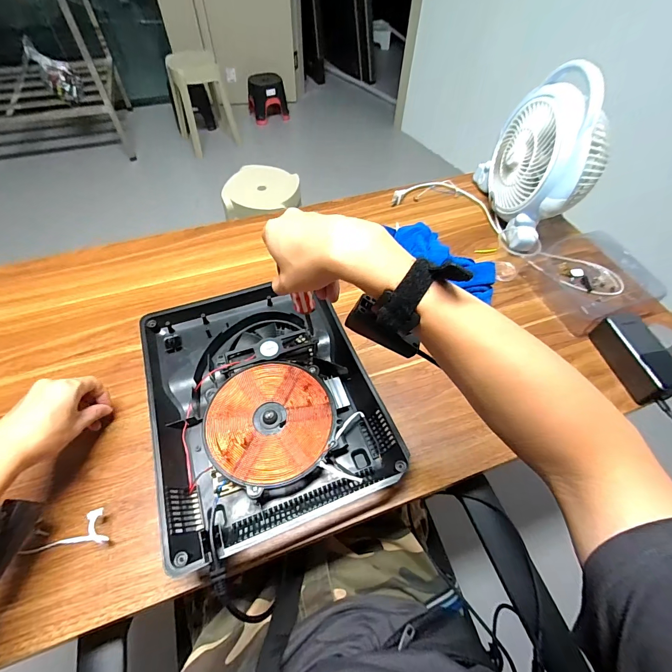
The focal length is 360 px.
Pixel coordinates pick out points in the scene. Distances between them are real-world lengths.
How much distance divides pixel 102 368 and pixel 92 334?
0.271ft

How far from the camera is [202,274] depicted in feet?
2.12

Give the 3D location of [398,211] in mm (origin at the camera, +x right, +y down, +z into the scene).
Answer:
(136, -272, 781)

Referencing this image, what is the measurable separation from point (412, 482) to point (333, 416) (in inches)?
5.16

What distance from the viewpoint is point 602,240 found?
680 mm

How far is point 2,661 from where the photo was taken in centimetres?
34.9

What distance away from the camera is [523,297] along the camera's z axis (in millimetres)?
643

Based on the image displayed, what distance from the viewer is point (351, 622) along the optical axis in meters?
0.46

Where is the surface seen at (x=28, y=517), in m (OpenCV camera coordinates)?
(-0.317, 0.187, 0.368)

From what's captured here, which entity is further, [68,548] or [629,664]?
[68,548]

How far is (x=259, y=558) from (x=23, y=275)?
63.0 centimetres

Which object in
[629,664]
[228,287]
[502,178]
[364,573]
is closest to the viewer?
[629,664]

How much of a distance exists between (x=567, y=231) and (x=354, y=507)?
0.76 meters

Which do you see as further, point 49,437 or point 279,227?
point 49,437

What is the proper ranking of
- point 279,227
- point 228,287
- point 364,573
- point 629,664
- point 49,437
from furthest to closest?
point 228,287 > point 364,573 > point 49,437 > point 279,227 > point 629,664

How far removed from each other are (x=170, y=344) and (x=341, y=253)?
36.0 cm

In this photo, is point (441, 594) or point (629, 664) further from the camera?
point (441, 594)

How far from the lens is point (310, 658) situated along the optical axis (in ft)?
1.36

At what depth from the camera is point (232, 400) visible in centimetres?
44.9

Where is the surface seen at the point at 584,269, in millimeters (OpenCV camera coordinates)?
(485, -131, 699)

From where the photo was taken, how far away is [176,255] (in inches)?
26.18

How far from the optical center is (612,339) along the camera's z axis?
0.56 m
